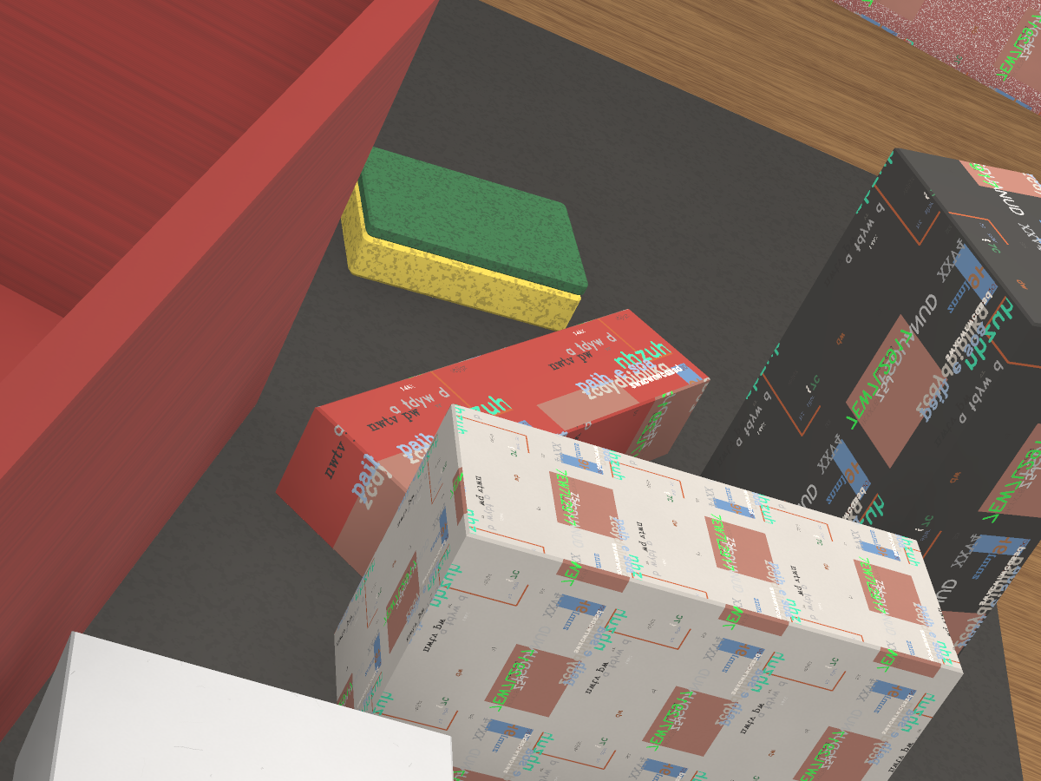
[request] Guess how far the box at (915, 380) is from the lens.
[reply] About 762 mm.
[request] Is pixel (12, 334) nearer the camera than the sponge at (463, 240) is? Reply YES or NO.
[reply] YES.
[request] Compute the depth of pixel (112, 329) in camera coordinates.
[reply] About 519 mm.
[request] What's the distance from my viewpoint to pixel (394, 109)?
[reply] About 1039 mm.
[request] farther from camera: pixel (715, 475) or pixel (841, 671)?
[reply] Pixel (715, 475).
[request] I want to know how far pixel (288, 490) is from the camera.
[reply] About 780 mm.
